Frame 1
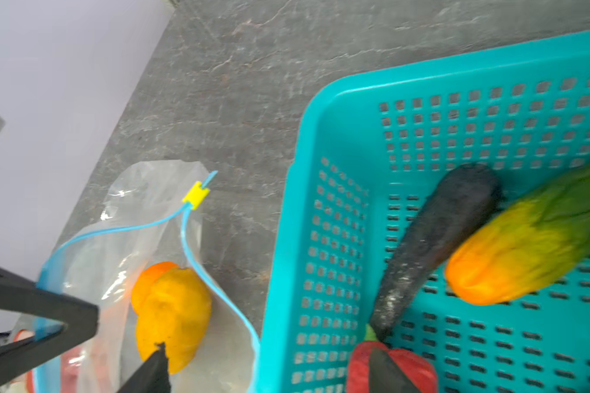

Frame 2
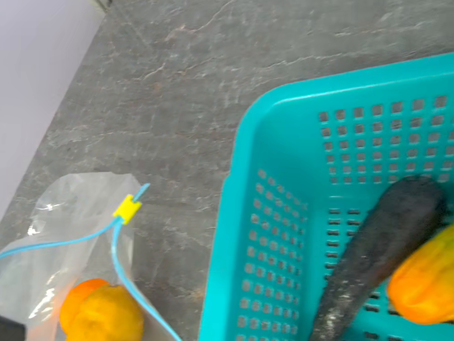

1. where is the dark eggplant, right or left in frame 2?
Right.
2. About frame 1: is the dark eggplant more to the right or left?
Right.
